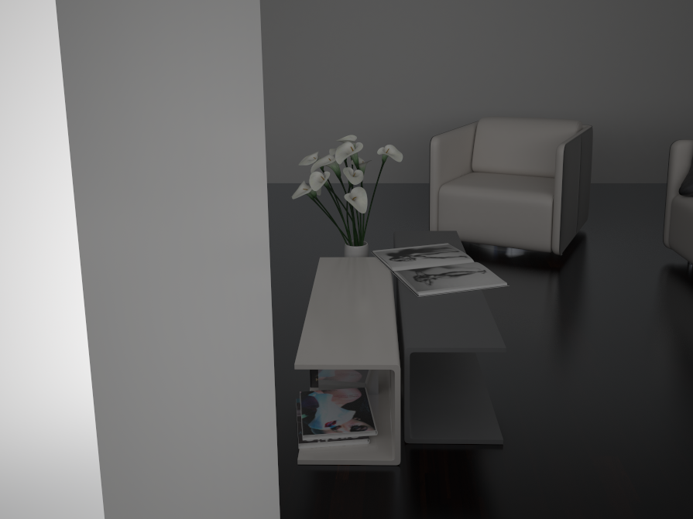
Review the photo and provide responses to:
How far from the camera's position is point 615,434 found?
219cm

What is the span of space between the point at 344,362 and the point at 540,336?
120cm

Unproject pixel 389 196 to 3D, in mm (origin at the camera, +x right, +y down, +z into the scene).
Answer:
(343, -501, 5364)

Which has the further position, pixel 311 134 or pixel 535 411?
pixel 311 134

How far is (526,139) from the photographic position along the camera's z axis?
419cm

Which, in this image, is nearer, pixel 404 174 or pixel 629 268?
pixel 629 268

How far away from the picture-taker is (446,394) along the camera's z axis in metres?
2.41

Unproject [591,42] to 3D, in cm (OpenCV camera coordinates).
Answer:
(198, -175, 534)

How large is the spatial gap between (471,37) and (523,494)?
427cm

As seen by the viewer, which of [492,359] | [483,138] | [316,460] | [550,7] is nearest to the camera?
[316,460]

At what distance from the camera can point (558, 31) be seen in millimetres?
5334

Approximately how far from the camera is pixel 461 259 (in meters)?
2.79

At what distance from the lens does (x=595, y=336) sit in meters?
2.86

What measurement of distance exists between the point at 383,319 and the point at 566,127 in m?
2.42

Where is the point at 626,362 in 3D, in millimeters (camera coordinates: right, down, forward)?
(1058, 384, 2641)

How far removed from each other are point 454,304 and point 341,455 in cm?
64

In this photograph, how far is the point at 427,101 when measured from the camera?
5.59 meters

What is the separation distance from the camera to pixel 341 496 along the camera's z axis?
76.1 inches

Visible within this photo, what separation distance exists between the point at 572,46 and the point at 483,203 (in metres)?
2.36

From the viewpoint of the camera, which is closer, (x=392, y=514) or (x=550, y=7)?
(x=392, y=514)

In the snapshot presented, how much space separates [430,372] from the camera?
2.55 m

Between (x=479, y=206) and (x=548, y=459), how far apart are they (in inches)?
77.0

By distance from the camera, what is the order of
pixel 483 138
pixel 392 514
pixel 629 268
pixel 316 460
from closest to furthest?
pixel 392 514
pixel 316 460
pixel 629 268
pixel 483 138
